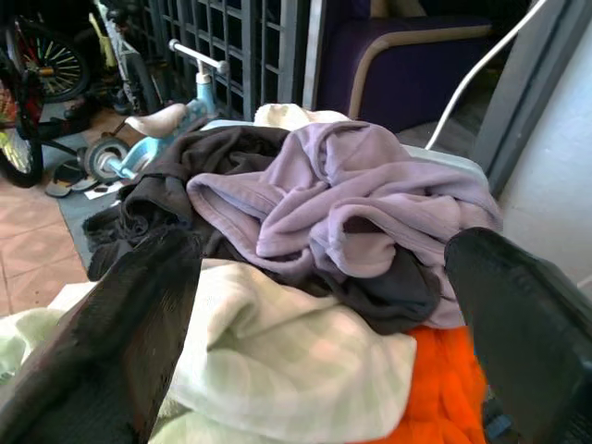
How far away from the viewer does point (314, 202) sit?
26.8 cm
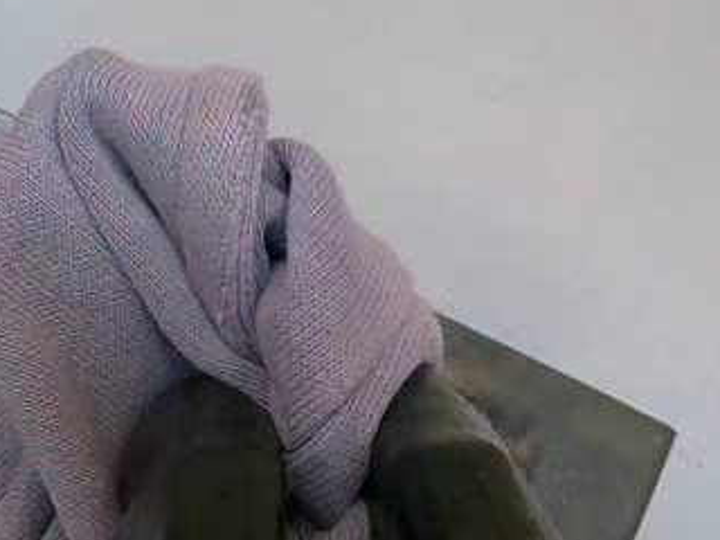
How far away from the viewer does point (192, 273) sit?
8.9 cm
